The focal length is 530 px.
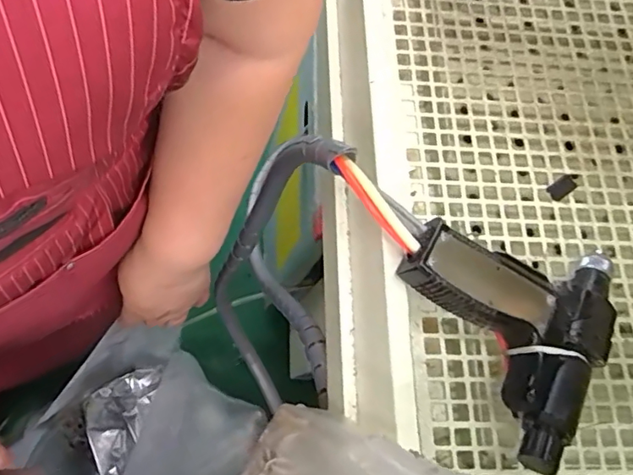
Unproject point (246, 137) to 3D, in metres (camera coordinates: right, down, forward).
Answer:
(-0.043, -0.061, 0.324)

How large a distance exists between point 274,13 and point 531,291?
0.217 meters

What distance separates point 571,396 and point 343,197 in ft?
0.586

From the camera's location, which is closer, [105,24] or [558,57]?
[105,24]

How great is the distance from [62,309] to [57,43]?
310mm

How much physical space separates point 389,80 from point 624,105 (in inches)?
7.35

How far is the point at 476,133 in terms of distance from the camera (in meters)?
0.411

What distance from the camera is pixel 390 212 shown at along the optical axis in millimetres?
315

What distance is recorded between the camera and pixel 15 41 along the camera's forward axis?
12.5cm

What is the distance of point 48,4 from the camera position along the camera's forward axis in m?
0.125

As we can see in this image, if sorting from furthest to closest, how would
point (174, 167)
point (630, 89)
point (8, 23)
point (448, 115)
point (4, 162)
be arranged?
point (630, 89), point (448, 115), point (174, 167), point (4, 162), point (8, 23)

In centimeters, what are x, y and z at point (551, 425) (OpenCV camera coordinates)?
(12.6, 10.2, 30.9)

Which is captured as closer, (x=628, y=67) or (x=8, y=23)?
(x=8, y=23)

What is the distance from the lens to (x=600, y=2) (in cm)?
48.0

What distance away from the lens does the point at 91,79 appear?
0.476 feet

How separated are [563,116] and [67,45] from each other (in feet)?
1.277

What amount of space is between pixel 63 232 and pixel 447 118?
0.282m

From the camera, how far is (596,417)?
0.363 metres

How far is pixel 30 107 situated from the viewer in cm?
13.8

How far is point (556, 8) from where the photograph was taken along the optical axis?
1.532 feet

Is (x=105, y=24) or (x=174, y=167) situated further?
(x=174, y=167)

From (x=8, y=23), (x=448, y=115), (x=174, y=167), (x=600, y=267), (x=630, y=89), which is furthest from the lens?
(x=630, y=89)

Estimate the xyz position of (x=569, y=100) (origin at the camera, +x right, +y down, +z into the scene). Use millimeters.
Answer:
(190, -104, 437)
